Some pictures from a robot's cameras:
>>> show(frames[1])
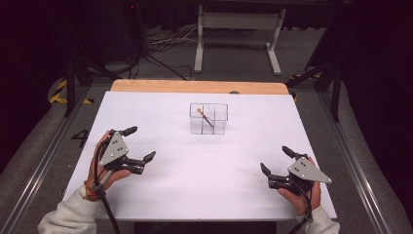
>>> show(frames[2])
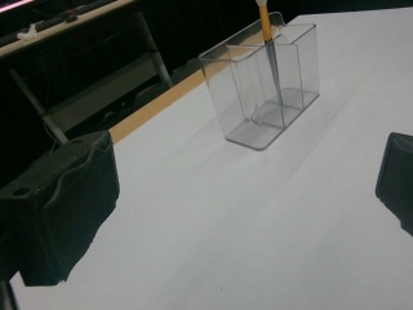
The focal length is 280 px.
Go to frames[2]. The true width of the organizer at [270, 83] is 13.8 centimeters.
